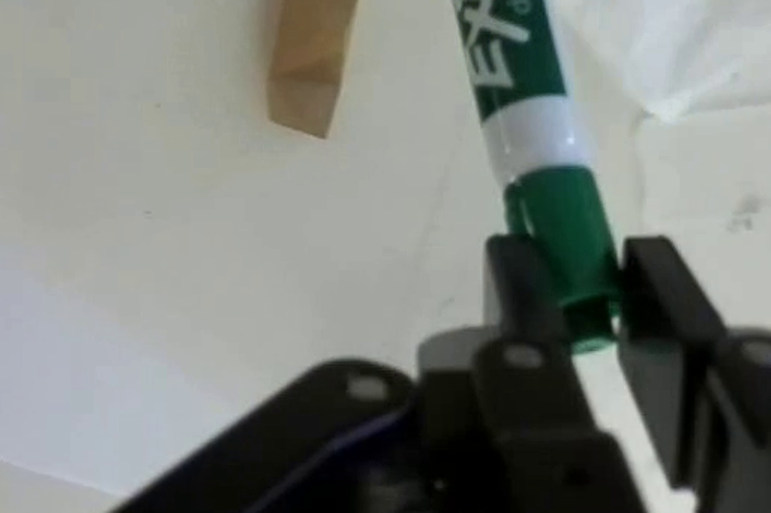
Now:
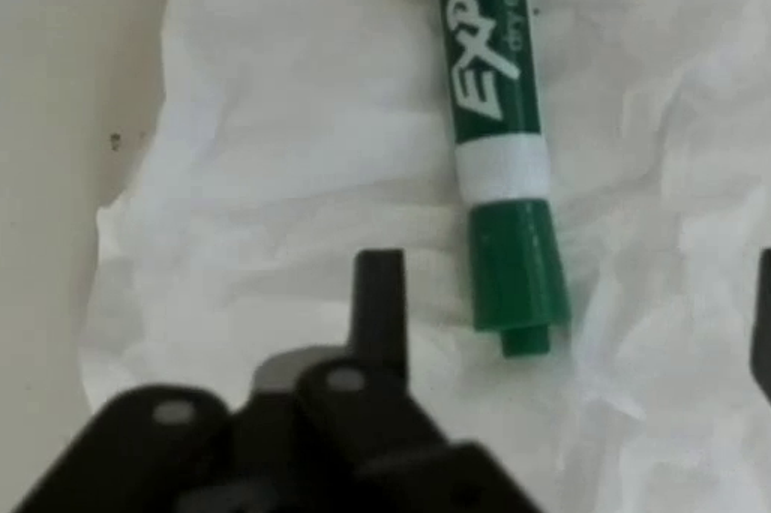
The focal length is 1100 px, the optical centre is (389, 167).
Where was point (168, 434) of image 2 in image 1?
on the gripper
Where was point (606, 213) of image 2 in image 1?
out of view
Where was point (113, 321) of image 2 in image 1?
out of view
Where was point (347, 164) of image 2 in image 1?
out of view
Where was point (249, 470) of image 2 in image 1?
on the gripper
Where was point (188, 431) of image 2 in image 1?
on the gripper
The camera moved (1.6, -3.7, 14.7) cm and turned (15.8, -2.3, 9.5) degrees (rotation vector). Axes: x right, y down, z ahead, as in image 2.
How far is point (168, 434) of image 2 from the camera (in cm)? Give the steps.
In image 1: it moves with the camera, so can't triangulate
Estimated depth ~ 11.2 cm
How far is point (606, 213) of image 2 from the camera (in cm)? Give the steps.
In image 1: out of view, so can't triangulate
Estimated depth ~ 19.7 cm
